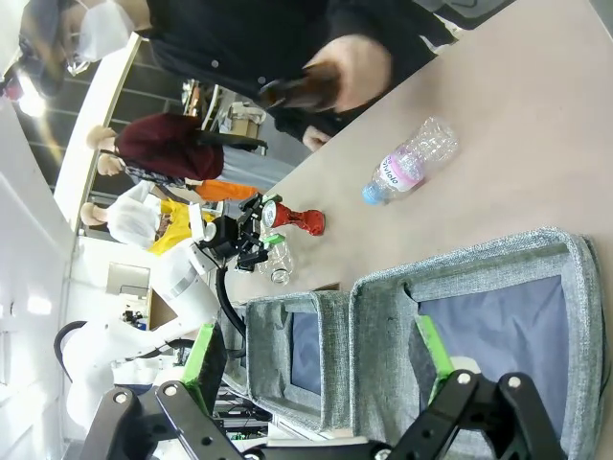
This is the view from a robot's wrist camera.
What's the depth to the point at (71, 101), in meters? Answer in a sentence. In this image, the depth of the point at (71, 101) is roughly 3.392 m.
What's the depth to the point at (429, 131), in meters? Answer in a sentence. In this image, the depth of the point at (429, 131) is roughly 0.409 m.
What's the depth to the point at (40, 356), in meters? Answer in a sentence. In this image, the depth of the point at (40, 356) is roughly 2.996 m.
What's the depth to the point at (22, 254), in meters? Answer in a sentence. In this image, the depth of the point at (22, 254) is roughly 2.750 m.
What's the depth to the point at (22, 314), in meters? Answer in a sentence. In this image, the depth of the point at (22, 314) is roughly 2.671 m.
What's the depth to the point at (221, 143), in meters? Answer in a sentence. In this image, the depth of the point at (221, 143) is roughly 2.000 m.
